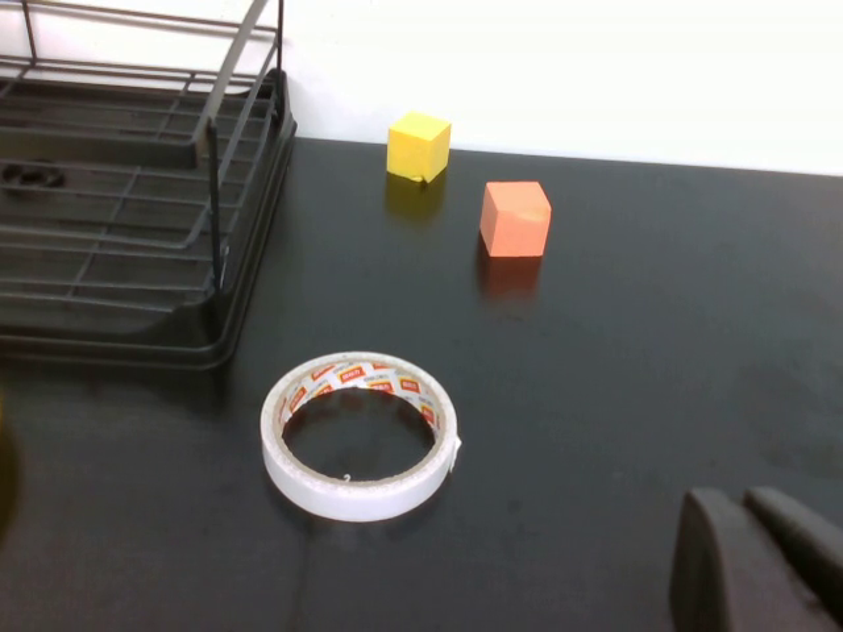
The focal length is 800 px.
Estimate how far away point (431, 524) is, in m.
0.360
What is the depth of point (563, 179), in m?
0.625
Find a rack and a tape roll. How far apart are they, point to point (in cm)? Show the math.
Rack: at (86, 145), depth: about 33.9 cm
Tape roll: at (352, 500), depth: about 35.0 cm
Difference across the image: about 18.8 cm
Depth difference = 35.0 - 33.9 = 1.1 cm
Total distance = sqrt(difference across the image^2 + depth difference^2) = sqrt(18.8^2 + 1.1^2) = 18.8 cm
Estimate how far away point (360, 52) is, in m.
0.610
